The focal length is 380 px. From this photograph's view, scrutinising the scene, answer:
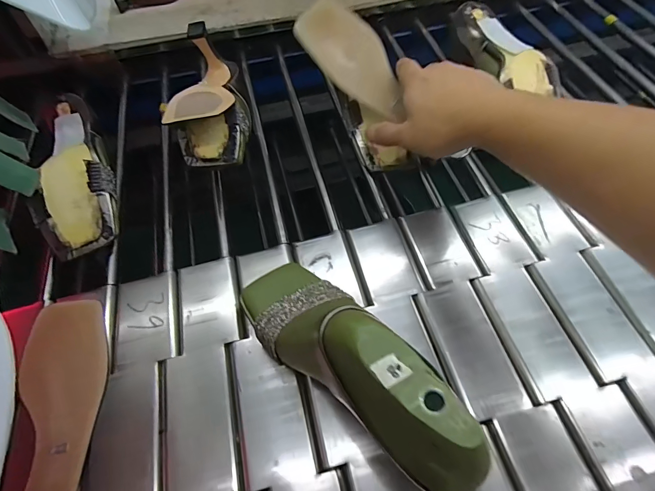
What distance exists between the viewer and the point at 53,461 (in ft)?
1.00

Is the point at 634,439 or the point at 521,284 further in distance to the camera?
the point at 521,284

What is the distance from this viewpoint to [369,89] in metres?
0.42

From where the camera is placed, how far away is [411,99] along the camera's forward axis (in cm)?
35.4

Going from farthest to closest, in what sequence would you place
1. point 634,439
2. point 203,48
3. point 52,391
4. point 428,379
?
point 203,48 → point 52,391 → point 634,439 → point 428,379

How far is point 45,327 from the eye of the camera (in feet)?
1.23

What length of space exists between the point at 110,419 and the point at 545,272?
1.442 feet

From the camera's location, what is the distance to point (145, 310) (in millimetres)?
384

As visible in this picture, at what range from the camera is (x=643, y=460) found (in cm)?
29.9

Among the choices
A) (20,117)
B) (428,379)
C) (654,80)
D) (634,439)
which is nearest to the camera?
(428,379)

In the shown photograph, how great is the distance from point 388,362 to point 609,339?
26.2cm

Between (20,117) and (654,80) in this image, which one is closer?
(20,117)

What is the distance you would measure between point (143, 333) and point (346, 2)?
60.4cm

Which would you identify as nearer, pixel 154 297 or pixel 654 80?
pixel 154 297

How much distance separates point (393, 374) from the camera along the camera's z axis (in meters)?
0.21

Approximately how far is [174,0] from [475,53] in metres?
0.50

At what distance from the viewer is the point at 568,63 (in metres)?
0.59

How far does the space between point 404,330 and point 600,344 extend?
179 mm

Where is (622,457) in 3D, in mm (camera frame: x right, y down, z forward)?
(237, 170, 301)

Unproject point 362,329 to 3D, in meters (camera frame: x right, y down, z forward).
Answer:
(0.021, 0.052, 0.231)

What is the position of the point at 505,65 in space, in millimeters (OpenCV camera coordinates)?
(235, -237, 494)

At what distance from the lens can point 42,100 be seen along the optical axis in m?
0.56

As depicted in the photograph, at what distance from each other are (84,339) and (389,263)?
317mm
